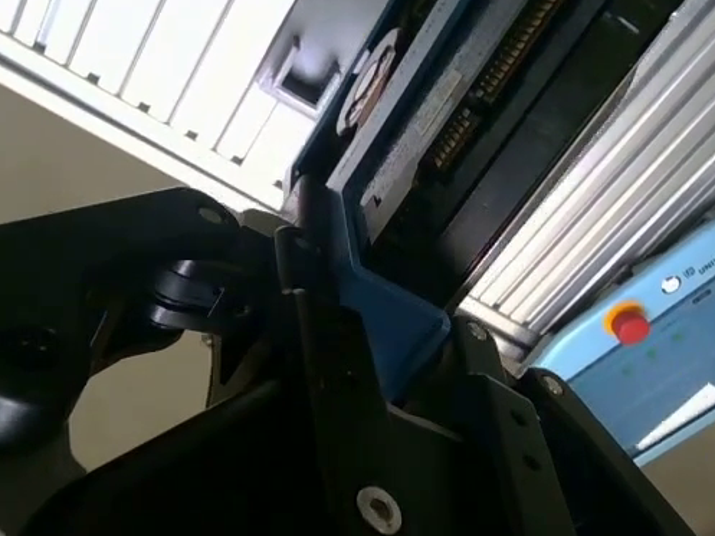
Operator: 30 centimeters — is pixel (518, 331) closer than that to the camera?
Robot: no
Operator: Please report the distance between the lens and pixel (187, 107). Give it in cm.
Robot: Its depth is about 42.7 centimeters.
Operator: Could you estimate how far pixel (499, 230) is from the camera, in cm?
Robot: It's roughly 12.5 centimeters from the lens.
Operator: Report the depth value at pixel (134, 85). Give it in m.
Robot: It's roughly 0.415 meters from the lens.
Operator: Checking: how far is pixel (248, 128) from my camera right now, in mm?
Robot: That's 439 millimeters.
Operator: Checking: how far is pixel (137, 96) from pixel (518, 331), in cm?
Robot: 40.5 centimeters or so.
